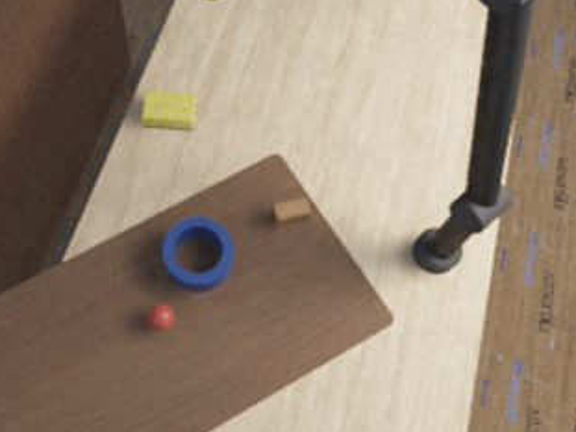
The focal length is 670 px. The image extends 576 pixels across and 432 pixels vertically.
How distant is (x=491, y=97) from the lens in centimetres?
75.0

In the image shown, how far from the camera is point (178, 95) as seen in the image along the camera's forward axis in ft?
3.731

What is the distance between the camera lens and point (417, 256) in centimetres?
108.7

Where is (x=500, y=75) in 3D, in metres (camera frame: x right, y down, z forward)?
(0.213, -0.145, 0.722)

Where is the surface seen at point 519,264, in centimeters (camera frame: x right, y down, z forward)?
(65.3, 13.4, 209.3)

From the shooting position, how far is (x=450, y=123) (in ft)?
3.980

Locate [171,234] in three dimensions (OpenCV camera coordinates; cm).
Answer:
(-18.1, 2.9, 102.5)

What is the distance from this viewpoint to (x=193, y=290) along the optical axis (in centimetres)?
103.3

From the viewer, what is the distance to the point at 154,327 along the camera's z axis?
38.97 inches

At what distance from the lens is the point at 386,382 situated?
1.031 meters

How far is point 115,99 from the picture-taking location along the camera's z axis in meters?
2.156

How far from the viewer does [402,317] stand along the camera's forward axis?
1.071 meters
